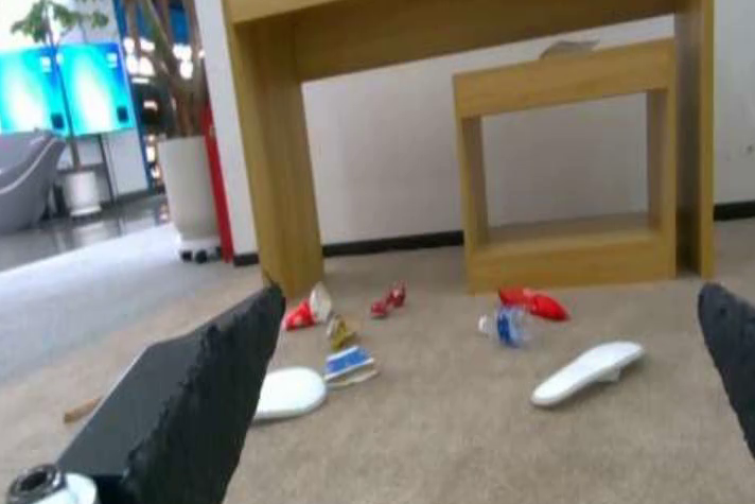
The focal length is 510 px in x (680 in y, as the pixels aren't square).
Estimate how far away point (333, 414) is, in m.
0.972
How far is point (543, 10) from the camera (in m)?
1.603
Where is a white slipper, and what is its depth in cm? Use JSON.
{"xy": [599, 365], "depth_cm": 90.1}
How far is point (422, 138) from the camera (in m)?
2.080
